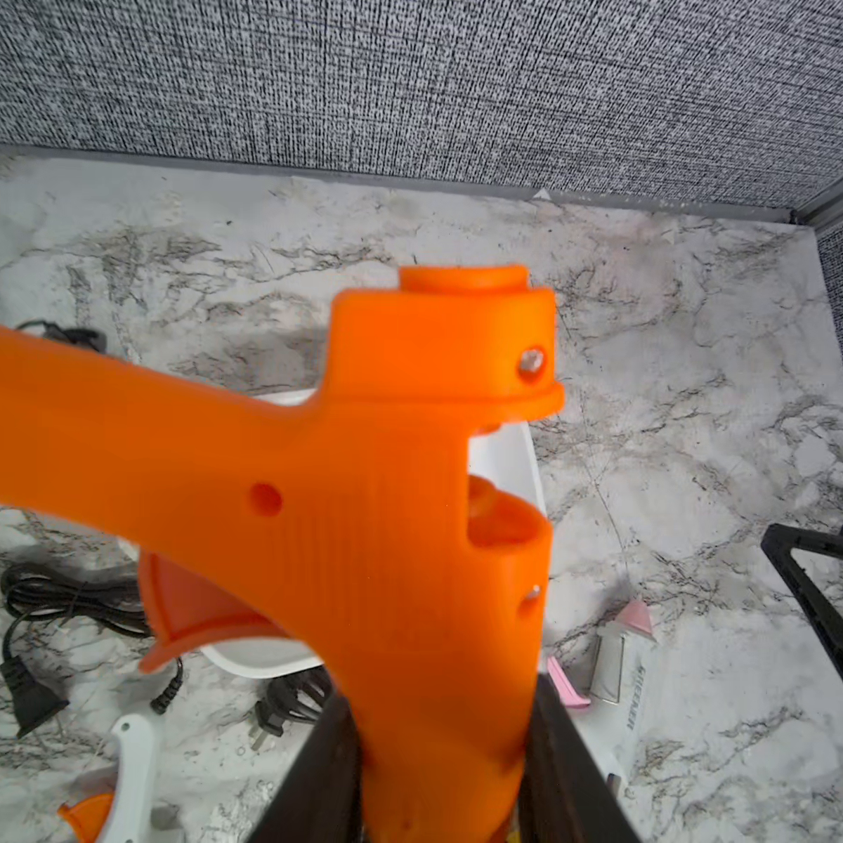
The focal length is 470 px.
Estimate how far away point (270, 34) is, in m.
0.33
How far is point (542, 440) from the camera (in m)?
0.42
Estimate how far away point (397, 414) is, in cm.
5.5
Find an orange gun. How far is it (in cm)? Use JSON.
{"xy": [454, 364], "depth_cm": 5.5}
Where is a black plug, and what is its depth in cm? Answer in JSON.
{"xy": [37, 704], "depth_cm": 28.9}
